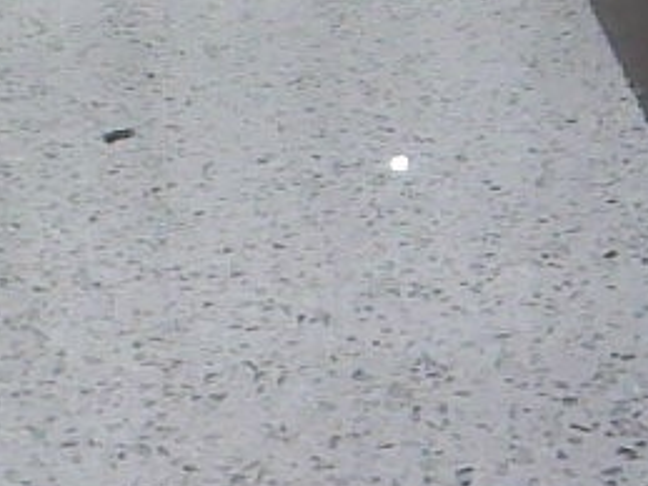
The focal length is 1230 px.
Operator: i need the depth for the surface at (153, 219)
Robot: 28.3cm.
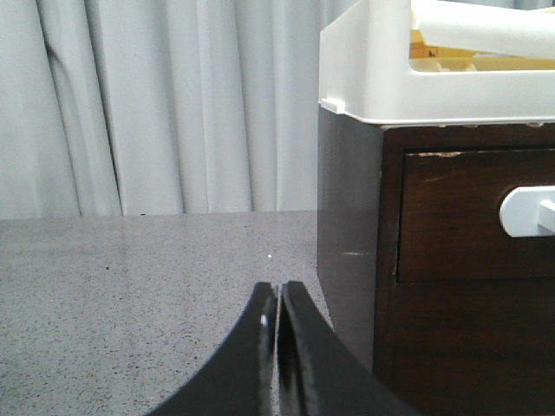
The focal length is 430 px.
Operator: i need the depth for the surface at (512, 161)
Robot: 24.0cm.
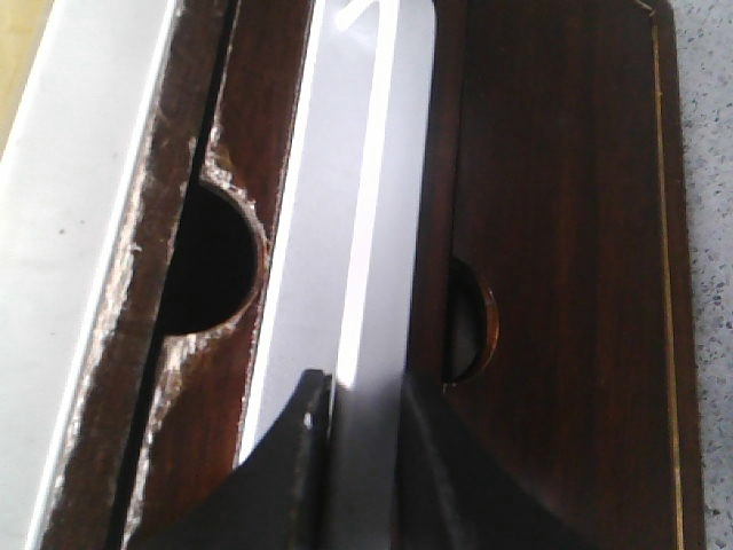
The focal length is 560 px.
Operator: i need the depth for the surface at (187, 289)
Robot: 13.6cm.
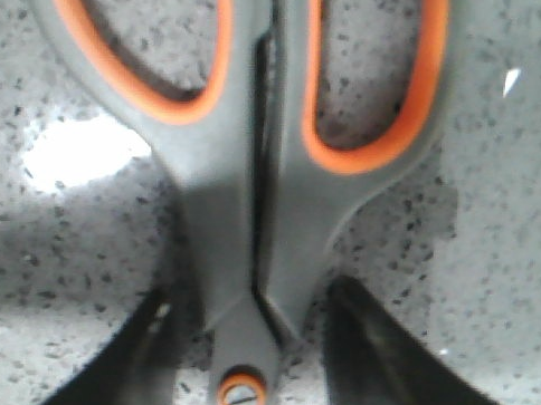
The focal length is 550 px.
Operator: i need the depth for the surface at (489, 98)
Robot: 11.5cm.
